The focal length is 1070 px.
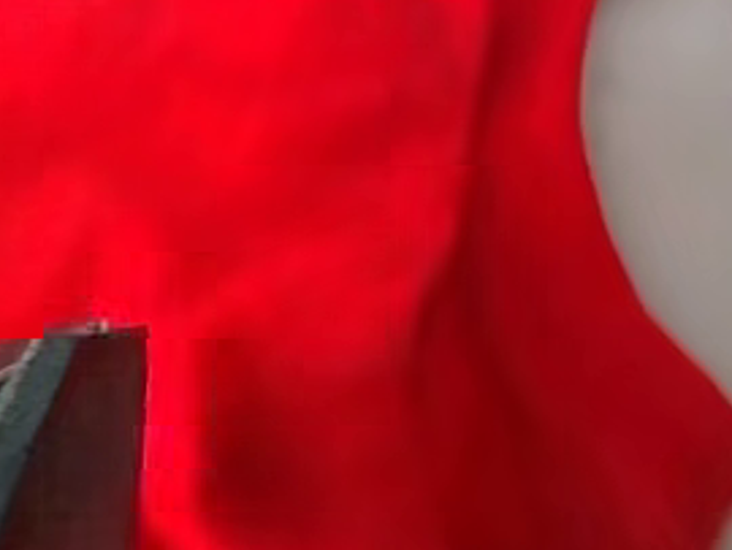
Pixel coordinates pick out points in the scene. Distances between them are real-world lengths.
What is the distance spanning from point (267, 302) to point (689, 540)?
5.6 cm

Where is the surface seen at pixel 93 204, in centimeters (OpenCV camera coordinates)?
(-3.6, -0.9, 14.2)

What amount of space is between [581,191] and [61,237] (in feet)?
0.232

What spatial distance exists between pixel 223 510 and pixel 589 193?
71mm

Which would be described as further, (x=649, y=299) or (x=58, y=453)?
(x=649, y=299)

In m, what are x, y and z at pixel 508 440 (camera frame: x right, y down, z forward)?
(0.017, 0.020, 0.127)

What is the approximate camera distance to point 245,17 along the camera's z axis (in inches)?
6.44

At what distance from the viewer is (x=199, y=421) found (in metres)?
0.116

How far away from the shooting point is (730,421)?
0.421 feet

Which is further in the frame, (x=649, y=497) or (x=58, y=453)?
(x=649, y=497)

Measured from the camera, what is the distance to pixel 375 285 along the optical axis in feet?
0.435

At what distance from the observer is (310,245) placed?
0.450 feet

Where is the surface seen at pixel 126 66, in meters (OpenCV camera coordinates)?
(-0.035, -0.031, 0.159)

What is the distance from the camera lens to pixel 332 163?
0.483 feet

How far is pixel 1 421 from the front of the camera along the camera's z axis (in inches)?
2.80

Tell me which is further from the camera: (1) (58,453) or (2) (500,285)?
(2) (500,285)

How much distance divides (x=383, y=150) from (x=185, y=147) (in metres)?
0.027

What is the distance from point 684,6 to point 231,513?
11.5 centimetres

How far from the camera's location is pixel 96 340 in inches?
3.35

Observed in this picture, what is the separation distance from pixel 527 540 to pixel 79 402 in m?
0.059

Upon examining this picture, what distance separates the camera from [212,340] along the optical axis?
0.125 metres
